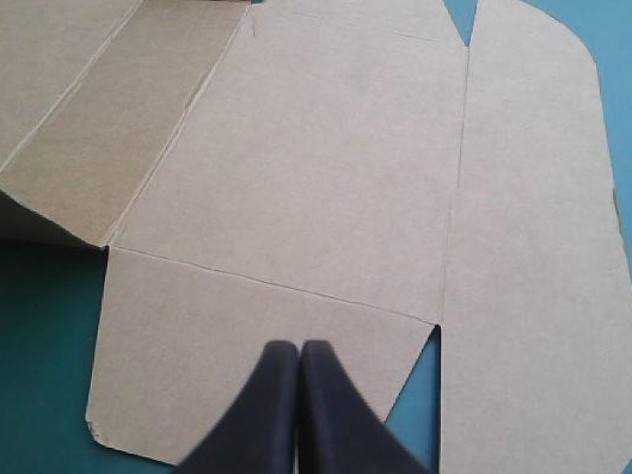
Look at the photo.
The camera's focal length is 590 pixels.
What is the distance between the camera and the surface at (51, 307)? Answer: About 269 mm.
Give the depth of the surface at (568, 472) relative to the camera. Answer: Maybe 238 mm.
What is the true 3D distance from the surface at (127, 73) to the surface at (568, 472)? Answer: Around 315 mm, point to point.
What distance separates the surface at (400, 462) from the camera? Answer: That's 78 mm.
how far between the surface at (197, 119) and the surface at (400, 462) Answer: I'd say 293 mm.
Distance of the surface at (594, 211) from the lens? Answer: 319 mm or so.
